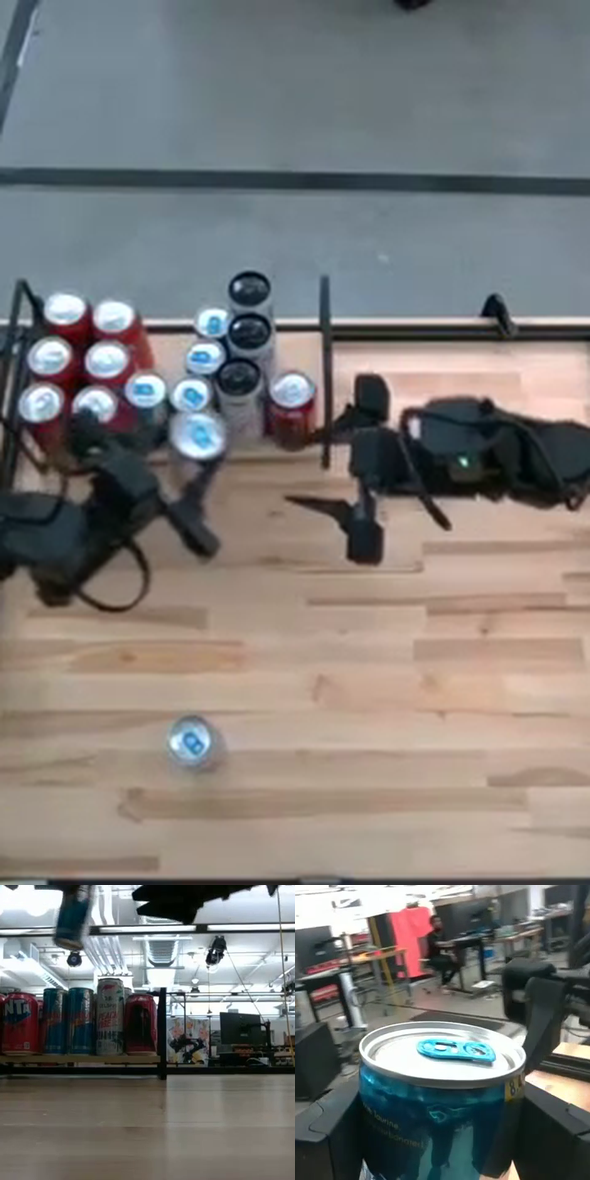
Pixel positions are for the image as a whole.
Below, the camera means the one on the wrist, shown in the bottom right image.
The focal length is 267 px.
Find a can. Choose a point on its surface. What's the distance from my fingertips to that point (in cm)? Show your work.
Where the fingertips would meet: pixel (434, 1081), depth ≈ 11.0 cm
Can: pixel (442, 1100), depth ≈ 6.6 cm
Forward = object depth - fingertip depth = 6.6 - 11.0 = -4.4 cm
Right of the fingertips ≈ -0.2 cm
Down from the fingertips ≈ -0.3 cm
Total distance = sqrt(forward^2 + right^2 + down^2) = sqrt((-4.4)^2 + (-0.2)^2 + (-0.3)^2) = 4.4 cm
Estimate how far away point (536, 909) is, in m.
4.773
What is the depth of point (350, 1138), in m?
0.072
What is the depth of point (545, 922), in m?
4.806
